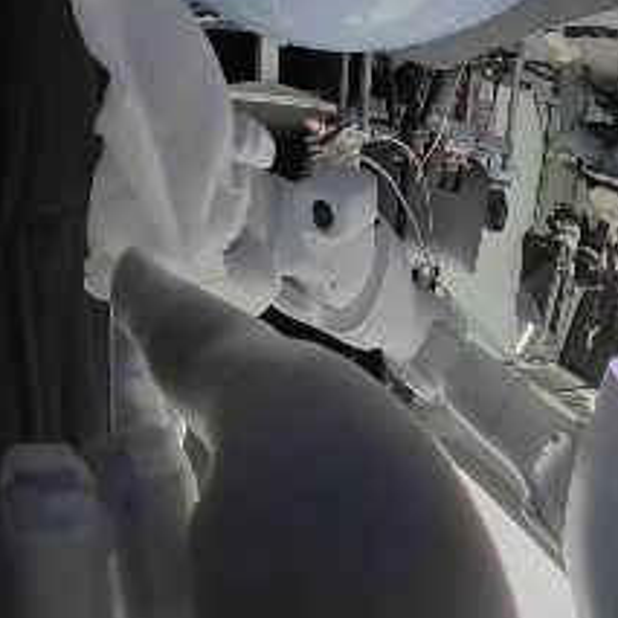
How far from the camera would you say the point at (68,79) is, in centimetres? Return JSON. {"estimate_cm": 90.7}
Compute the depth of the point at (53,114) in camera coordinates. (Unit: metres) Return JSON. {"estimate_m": 0.847}
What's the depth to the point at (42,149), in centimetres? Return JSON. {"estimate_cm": 80.5}
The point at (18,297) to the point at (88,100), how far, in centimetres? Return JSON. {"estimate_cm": 60.6}
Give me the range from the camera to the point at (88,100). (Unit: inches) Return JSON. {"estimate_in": 41.8}
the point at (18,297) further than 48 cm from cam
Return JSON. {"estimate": true}
